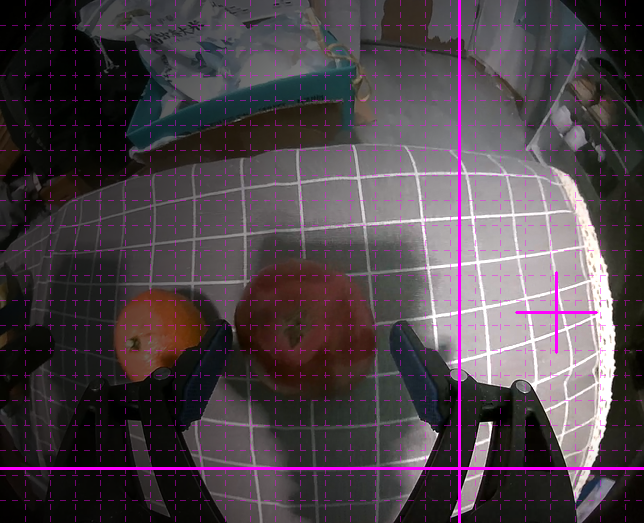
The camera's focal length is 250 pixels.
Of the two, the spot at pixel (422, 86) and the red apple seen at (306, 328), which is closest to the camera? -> the red apple seen at (306, 328)
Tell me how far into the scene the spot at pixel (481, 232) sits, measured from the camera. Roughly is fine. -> around 0.15 meters
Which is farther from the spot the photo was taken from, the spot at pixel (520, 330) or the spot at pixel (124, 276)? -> the spot at pixel (124, 276)
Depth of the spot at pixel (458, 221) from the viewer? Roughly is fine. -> around 0.15 meters
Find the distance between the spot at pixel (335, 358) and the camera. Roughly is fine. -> around 0.09 meters
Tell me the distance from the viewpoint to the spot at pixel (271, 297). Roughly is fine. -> around 0.10 meters
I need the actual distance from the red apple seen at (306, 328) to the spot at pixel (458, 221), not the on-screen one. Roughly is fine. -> around 0.13 meters
